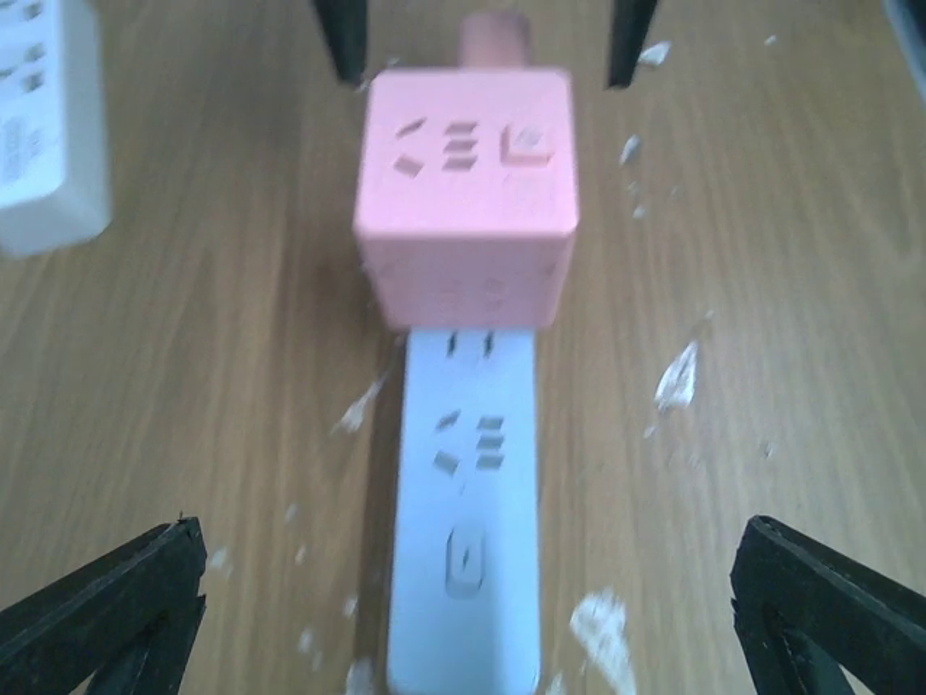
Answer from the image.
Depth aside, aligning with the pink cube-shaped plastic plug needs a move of zero centimetres to the right and four centimetres up.
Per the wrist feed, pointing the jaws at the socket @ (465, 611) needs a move down.
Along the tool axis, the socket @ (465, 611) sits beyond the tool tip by five centimetres.
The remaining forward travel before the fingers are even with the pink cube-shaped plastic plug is eight centimetres.
